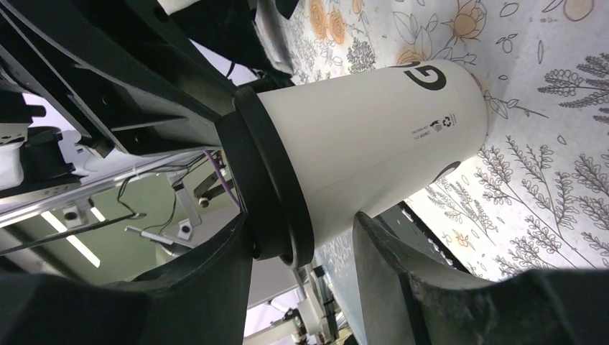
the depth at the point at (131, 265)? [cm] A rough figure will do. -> 328cm
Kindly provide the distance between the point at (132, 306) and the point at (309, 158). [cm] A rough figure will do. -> 8cm
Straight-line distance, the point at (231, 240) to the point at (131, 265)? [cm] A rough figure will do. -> 380cm
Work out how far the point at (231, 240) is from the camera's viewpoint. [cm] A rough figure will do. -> 10cm
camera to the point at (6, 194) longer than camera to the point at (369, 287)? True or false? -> True
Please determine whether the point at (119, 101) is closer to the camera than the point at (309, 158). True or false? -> False
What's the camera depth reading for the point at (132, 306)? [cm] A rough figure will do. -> 5cm
